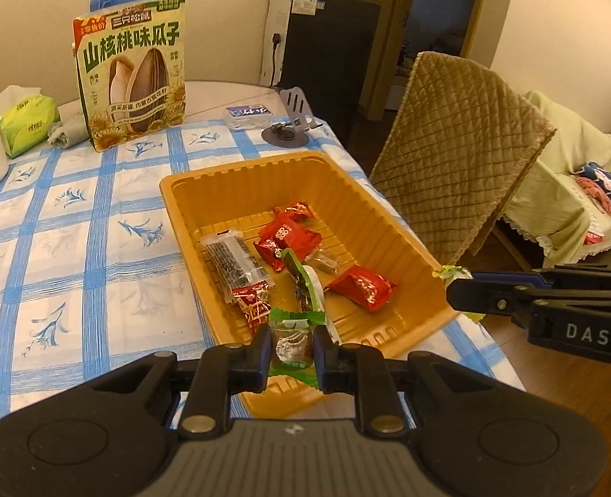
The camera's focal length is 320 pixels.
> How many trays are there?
There is one tray.
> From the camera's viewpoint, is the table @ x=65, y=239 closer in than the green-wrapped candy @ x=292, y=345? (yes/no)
no
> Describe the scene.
A table with a blue and white checked cloth holds an orange container of wrapped snacks, with a large seed bag standing behind it. A black gripper is in the foreground, in front of a green-wrapped snack. A chair with a quilted brown cover stands beside the table.
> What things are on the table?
On the table are a tray of wrapped snacks, a large seed bag, a green tissue pack, a small white and blue pack and a grey slotted utensil.
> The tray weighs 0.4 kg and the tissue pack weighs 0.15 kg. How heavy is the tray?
0.4 kg
